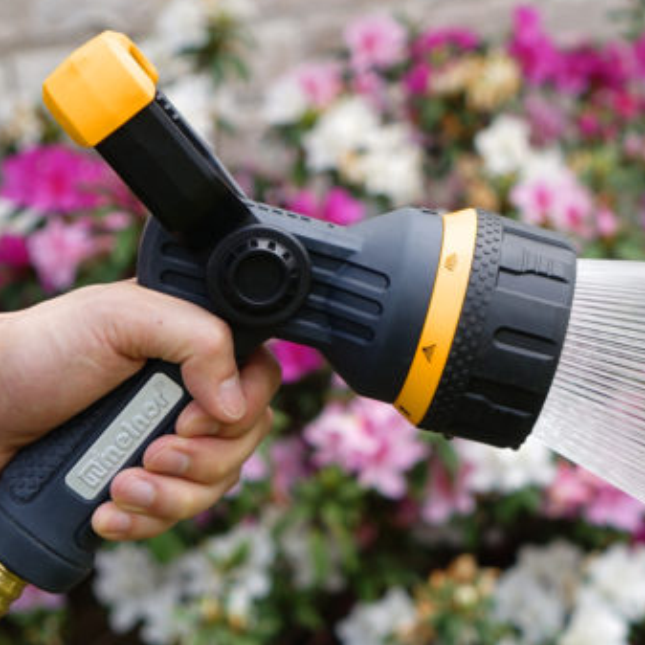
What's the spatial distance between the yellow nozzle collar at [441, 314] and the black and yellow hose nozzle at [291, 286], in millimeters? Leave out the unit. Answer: 50
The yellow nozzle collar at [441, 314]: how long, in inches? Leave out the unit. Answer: 2.7
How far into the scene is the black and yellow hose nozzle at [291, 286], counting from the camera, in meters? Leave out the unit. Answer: 0.548
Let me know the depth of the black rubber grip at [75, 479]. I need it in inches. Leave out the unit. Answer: 22.5
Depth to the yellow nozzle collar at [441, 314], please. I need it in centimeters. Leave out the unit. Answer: 53.5
